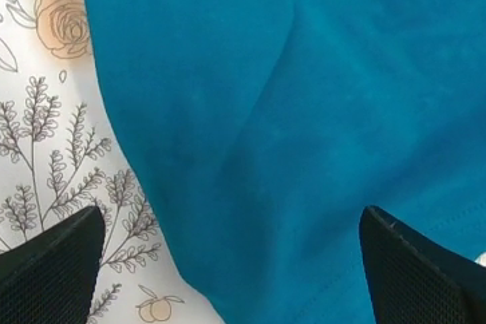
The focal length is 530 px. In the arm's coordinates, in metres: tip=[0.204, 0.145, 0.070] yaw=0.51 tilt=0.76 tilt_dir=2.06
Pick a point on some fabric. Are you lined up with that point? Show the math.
Fabric: at (348, 16)
Spot straight below the gripper: (229, 187)
Offset right in the picture ≈ 0.045 m
Offset up in the picture ≈ 0.064 m
Picture right, in the arm's axes = (cos(yaw), sin(yaw)) = (cos(0.51), sin(0.51)) = (0.873, 0.488)
Picture up, in the arm's axes = (-sin(yaw), cos(yaw)) = (-0.488, 0.873)
Move = offset right · picture right + offset up · picture up = 0.045 · (0.873, 0.488) + 0.064 · (-0.488, 0.873) = (0.008, 0.078) m
New position = tip + move = (0.204, 0.145) + (0.008, 0.078) = (0.212, 0.223) m
Distance to move = √(0.008² + 0.078²) = 0.078 m
Lined up (within 0.02 m)? 0.078 ≥ 0.02, so no
